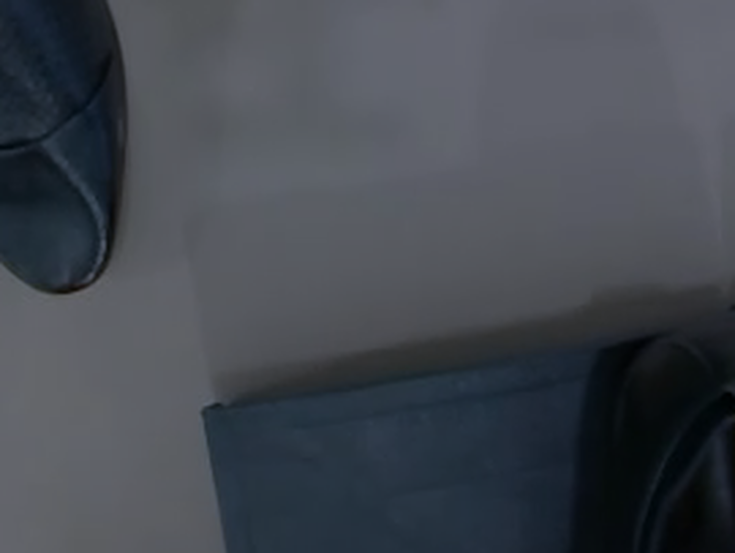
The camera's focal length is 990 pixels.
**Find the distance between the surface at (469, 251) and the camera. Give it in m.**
0.403

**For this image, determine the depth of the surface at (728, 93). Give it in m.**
0.395

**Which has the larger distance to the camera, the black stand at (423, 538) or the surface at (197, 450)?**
surface at (197, 450)

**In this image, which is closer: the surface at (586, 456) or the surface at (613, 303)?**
surface at (586, 456)

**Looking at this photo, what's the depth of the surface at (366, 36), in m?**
0.383

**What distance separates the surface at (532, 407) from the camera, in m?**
0.351

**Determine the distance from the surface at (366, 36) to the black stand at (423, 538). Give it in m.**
0.193

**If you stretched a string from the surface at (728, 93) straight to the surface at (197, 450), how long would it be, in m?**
0.271

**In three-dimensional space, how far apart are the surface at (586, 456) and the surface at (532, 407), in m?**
0.028

